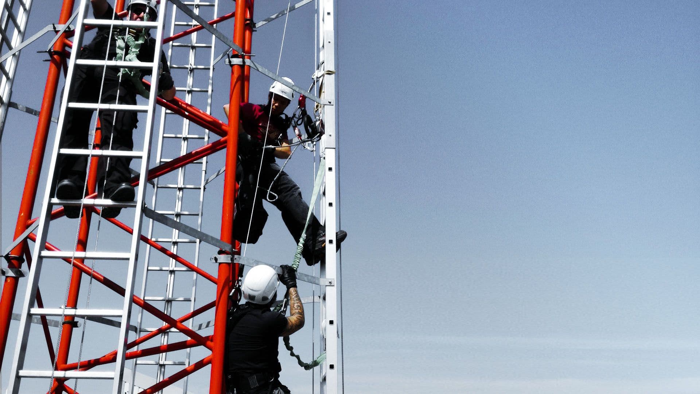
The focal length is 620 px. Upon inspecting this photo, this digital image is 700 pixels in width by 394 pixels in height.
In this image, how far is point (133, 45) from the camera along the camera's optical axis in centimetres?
581

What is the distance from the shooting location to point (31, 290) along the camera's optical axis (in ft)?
15.9

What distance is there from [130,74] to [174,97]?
1.16 metres

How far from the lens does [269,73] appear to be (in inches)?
274

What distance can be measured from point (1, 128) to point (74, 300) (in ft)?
7.30

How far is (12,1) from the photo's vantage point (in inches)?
300

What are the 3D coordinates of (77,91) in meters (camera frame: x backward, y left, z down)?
(-6.05, 2.68, -1.03)

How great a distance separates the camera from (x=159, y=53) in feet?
18.0

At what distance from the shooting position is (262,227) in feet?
24.6

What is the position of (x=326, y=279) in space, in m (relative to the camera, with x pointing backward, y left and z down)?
(-6.62, 0.26, 0.89)

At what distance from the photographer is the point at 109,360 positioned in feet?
20.4

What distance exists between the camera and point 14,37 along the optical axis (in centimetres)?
767

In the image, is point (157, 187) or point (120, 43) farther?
point (157, 187)

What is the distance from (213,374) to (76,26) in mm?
3475

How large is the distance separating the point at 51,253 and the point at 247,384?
2019 mm

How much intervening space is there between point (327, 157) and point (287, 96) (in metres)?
0.99

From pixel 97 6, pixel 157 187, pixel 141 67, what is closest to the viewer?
pixel 141 67

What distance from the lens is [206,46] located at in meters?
11.5

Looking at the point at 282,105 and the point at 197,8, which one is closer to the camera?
the point at 282,105

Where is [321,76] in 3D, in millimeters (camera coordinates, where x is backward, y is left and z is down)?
(-7500, 353, -1472)

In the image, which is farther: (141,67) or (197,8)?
(197,8)

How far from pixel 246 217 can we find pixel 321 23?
2571 mm

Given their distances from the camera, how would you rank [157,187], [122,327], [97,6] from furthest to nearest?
[157,187] → [97,6] → [122,327]
